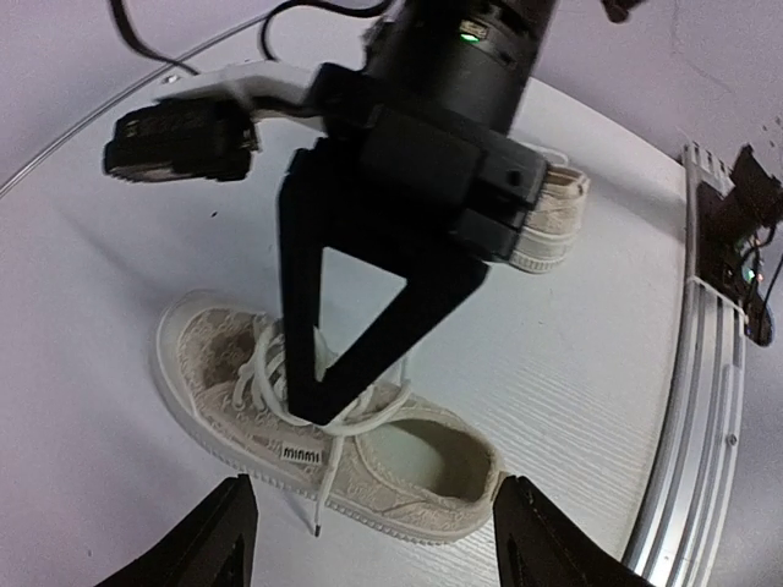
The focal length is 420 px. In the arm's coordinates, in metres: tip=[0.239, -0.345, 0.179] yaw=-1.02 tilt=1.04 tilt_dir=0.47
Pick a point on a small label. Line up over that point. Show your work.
Small label: at (300, 454)
Going straight down, the gripper lands at: (345, 517)
Offset right in the picture ≈ -0.028 m
Offset up in the picture ≈ 0.030 m
Picture right, in the arm's axes = (cos(yaw), sin(yaw)) = (cos(-1.02), sin(-1.02)) = (0.523, -0.852)
Picture up, in the arm's axes = (-sin(yaw), cos(yaw)) = (0.852, 0.523)
Move = offset right × picture right + offset up × picture up = -0.028 × (0.523, -0.852) + 0.030 × (0.852, 0.523) = (0.011, 0.040) m
Goal = tip + move = (0.239, -0.345) + (0.011, 0.040) = (0.250, -0.305) m
Length of the move = √(0.011² + 0.040²) = 0.041 m
Lined up before moving (within 0.02 m)? 0.041 ≥ 0.02, so no
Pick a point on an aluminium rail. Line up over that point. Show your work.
Aluminium rail: at (710, 368)
Going straight down, the gripper lands at: (345, 517)
Offset right in the picture ≈ 0.349 m
Offset up in the picture ≈ 0.099 m
Picture right, in the arm's axes = (cos(yaw), sin(yaw)) = (cos(-1.02), sin(-1.02)) = (0.523, -0.852)
Picture up, in the arm's axes = (-sin(yaw), cos(yaw)) = (0.852, 0.523)
Move = offset right × picture right + offset up × picture up = 0.349 × (0.523, -0.852) + 0.099 × (0.852, 0.523) = (0.267, -0.246) m
Goal = tip + move = (0.239, -0.345) + (0.267, -0.246) = (0.506, -0.591) m
Length of the move = √(0.267² + (-0.246)²) = 0.363 m
Lined up before moving (within 0.02 m)? 0.363 ≥ 0.02, so no
